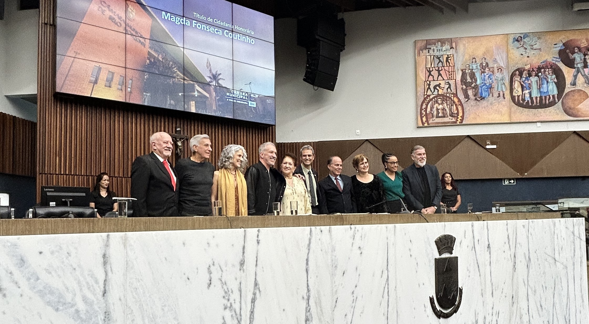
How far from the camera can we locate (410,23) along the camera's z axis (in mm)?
10375

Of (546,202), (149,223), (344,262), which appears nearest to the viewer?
(149,223)

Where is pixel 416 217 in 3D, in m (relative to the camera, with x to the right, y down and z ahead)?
(0.69, 0.31, 3.35)

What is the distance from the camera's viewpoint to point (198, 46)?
8.19 meters

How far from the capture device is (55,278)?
181 cm

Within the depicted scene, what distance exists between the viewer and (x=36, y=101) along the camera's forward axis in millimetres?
8938

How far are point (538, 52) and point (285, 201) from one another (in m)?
7.00

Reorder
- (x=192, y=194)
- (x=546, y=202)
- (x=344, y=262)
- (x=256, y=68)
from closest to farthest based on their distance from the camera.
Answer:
(x=344, y=262), (x=192, y=194), (x=546, y=202), (x=256, y=68)

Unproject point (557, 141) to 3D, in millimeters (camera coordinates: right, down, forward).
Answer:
(4268, -330, 9570)

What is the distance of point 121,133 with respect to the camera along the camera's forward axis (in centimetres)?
779

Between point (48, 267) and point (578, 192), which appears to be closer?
point (48, 267)

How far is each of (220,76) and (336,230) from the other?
19.7ft

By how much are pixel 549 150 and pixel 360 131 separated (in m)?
3.10

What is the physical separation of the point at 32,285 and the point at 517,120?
9.18m

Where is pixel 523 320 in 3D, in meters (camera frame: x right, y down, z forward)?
(1.54, 1.07, 3.96)

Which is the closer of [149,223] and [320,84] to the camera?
[149,223]

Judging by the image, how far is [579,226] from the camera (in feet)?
15.1

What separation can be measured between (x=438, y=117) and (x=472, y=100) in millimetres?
612

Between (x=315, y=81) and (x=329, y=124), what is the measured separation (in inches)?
41.2

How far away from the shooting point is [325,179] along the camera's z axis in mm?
4980

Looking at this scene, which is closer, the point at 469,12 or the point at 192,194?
the point at 192,194

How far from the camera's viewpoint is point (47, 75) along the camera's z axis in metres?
7.12

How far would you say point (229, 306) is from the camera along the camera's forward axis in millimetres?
2297
